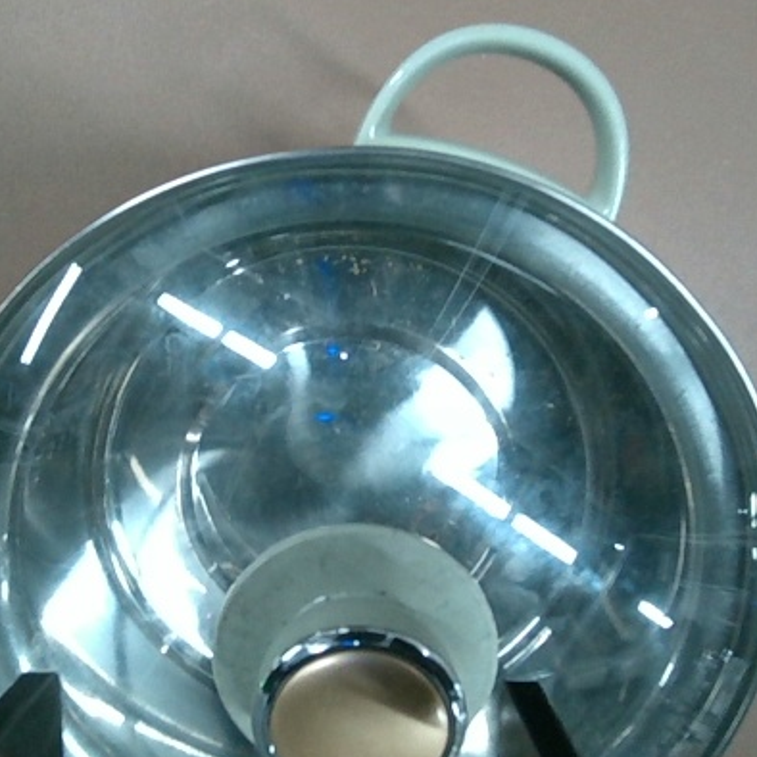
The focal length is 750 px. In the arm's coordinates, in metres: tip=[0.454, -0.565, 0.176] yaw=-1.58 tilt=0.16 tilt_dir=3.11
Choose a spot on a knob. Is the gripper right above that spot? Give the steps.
Knob: pixel (360, 706)
Going straight down, the gripper lands at: (282, 718)
Gap right in the picture ~ 0.017 m
Gap up in the picture ~ 0.013 m
Picture right, in the arm's axes = (cos(yaw), sin(yaw)) = (cos(-1.58), sin(-1.58)) = (-0.009, -1.000)
Picture up, in the arm's axes = (-sin(yaw), cos(yaw)) = (1.000, -0.009)
Move = gap right * picture right + gap up * picture up = 0.017 * (-0.009, -1.000) + 0.013 * (1.000, -0.009) = (0.013, -0.017) m
Goal = tip + move = (0.454, -0.565) + (0.013, -0.017) = (0.467, -0.582) m
Length of the move = sqrt(0.013**2 + (-0.017)**2) = 0.021 m
Lined up (within 0.02 m)? 0.021 >= 0.02, so no
